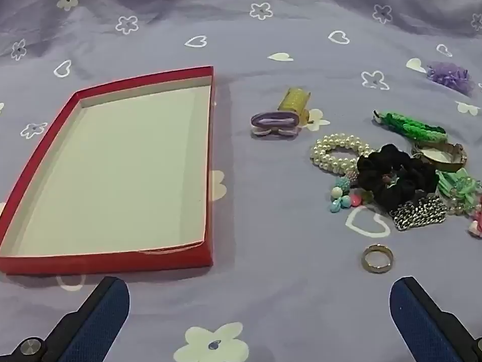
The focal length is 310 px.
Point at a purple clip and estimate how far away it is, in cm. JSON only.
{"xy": [283, 123], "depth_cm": 31.8}
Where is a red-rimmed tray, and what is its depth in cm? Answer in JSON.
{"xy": [112, 192], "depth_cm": 27.5}
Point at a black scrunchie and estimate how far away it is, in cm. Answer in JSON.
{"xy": [415, 174], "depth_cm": 24.8}
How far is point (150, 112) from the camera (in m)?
0.370
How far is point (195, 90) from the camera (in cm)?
39.9
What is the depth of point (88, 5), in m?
0.434
